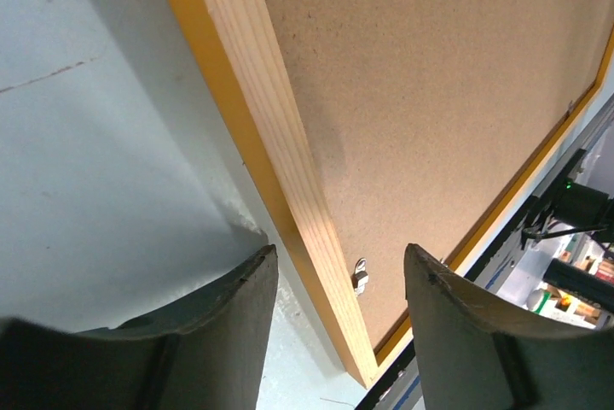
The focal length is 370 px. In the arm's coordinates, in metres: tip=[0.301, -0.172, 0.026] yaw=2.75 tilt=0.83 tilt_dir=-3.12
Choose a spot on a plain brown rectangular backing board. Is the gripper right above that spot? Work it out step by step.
Plain brown rectangular backing board: at (438, 84)
Spot straight below the gripper: (332, 248)
Error right in the picture ≈ 0.088 m
Error up in the picture ≈ 0.047 m
Picture right, in the arm's axes = (cos(yaw), sin(yaw)) = (cos(2.75), sin(2.75)) = (-0.924, 0.382)
Picture up, in the arm's axes = (-sin(yaw), cos(yaw)) = (-0.382, -0.924)
Move = error right × picture right + error up × picture up = 0.088 × (-0.924, 0.382) + 0.047 × (-0.382, -0.924) = (-0.099, -0.010) m
Goal = tip + move = (0.301, -0.172) + (-0.099, -0.010) = (0.202, -0.182) m
Length of the move = √((-0.099)² + (-0.010)²) = 0.100 m
Lined up (within 0.02 m)? 0.100 ≥ 0.02, so no
